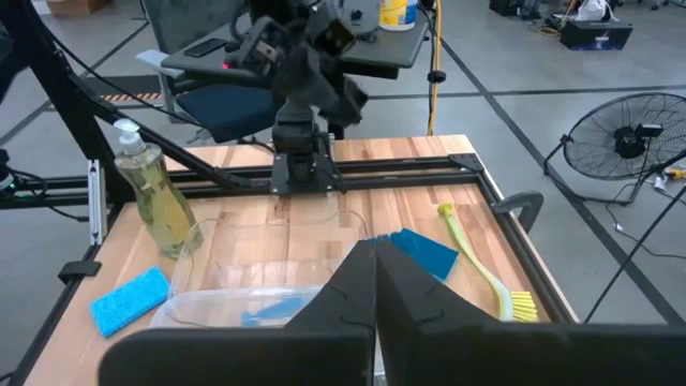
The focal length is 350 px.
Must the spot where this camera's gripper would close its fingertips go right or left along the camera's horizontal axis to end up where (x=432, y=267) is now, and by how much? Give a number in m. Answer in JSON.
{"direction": "right", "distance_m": 0.139}

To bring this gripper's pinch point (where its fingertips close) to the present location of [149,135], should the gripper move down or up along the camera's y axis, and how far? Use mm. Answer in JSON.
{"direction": "up", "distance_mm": 118}

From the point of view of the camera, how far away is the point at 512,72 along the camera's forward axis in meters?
3.21

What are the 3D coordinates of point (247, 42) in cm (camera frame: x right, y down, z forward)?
(-9.5, -15.6, 35.3)

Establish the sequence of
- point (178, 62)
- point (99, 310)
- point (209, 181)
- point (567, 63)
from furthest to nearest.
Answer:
point (567, 63) → point (178, 62) → point (209, 181) → point (99, 310)

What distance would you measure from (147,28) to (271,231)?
4.74 meters

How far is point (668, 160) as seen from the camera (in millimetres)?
1711

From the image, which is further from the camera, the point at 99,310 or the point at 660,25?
the point at 660,25

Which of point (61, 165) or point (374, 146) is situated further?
point (61, 165)

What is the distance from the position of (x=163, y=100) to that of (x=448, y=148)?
1.41 m

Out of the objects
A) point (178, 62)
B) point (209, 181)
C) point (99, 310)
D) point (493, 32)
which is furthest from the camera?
point (493, 32)

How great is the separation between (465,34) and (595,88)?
5.194 ft

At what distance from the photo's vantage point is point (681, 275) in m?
1.54

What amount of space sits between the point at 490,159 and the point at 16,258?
8.626 feet

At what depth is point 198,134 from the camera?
5.465 ft

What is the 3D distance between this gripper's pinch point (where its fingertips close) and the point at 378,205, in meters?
0.58

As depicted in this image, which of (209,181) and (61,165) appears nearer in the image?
(209,181)

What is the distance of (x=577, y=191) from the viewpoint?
1.95 meters

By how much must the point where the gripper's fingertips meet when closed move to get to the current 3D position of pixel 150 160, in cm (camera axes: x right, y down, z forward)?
(-27.3, -6.7, 37.0)

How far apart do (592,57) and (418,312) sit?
14.490ft

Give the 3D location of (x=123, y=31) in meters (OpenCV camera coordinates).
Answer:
(-2.606, -1.972, 4.138)

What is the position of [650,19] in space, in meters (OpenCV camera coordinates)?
(3.784, -2.140, 4.202)

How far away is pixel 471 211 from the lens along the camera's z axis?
2.189 ft

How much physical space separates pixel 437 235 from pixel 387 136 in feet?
6.12

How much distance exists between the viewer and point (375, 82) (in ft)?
10.12

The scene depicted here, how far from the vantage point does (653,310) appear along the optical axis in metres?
1.41

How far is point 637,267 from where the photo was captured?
1571mm
